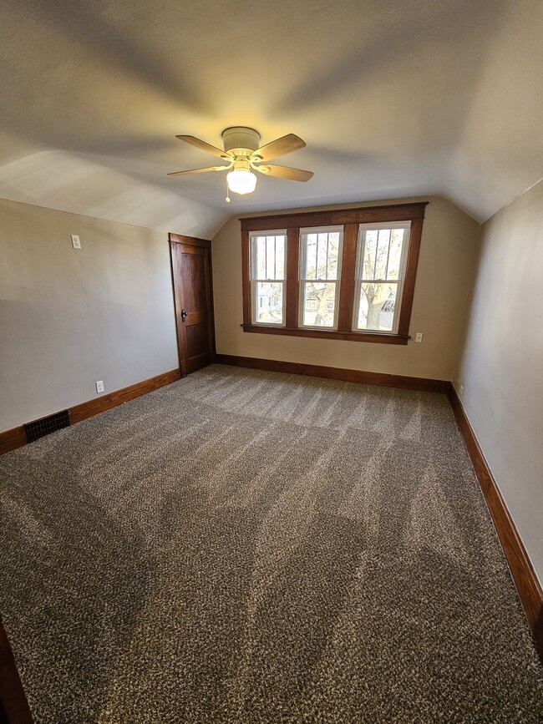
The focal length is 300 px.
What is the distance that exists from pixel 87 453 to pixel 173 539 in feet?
4.44

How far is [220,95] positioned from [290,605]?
2603 millimetres

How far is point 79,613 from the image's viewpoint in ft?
4.39

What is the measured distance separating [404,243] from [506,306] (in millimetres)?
1902

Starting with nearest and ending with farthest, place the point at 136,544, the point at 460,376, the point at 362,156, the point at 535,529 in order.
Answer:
1. the point at 535,529
2. the point at 136,544
3. the point at 362,156
4. the point at 460,376

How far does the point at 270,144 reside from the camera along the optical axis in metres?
1.77

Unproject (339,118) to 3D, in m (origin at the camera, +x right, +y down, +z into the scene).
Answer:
(0.42, -1.49, 1.82)

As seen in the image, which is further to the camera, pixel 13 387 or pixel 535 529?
pixel 13 387

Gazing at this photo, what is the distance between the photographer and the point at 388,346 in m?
4.05

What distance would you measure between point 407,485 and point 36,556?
2343 millimetres

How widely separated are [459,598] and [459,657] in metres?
0.27

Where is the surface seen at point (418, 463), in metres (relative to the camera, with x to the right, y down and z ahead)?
(1.20, 0.83, 2.43)

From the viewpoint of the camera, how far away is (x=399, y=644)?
1.23 m

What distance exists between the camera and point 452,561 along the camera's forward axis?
159cm

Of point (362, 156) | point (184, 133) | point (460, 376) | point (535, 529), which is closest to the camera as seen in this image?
point (535, 529)

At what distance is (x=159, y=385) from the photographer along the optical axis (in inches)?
163

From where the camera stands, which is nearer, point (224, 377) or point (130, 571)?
point (130, 571)

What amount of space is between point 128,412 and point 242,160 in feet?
8.98

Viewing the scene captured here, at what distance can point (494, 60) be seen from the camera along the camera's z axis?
1241 millimetres

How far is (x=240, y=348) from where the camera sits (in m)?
5.03

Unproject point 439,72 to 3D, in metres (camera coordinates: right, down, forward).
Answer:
(0.78, -1.33, 1.37)

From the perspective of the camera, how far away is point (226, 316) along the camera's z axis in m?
5.00
